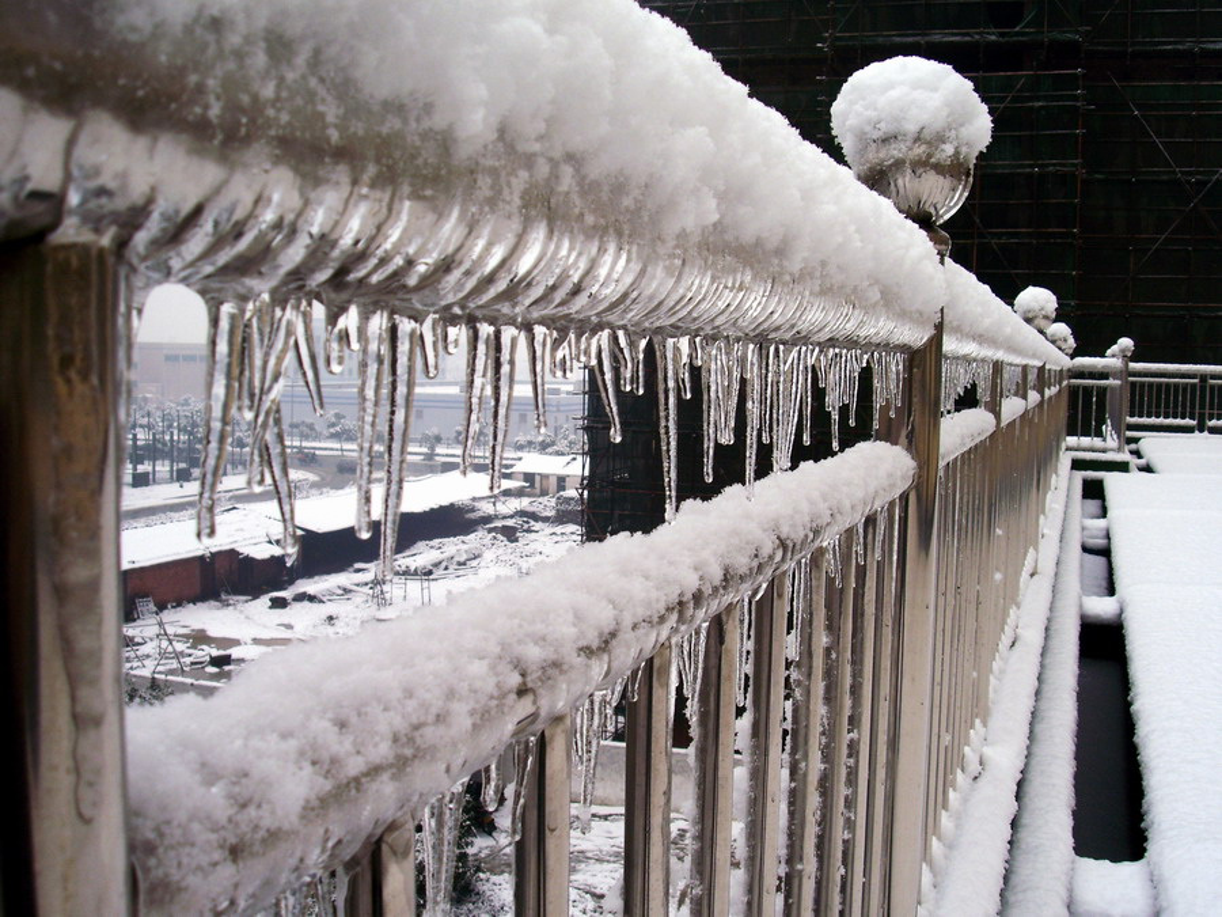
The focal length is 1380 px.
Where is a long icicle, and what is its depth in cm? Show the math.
Pixel: (395, 435)
Edges: (384, 582), (403, 318)
Size in pixels = √((403 − 384)² + (582 − 318)²) = 265 px
Actual size ≈ 12.5 cm
Depth = focal length × actual size / size in pixels = 1380 × 12.5 / 265 = 65.1 cm
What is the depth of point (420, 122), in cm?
62.8
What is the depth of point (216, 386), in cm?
60.6
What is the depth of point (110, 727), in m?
0.597
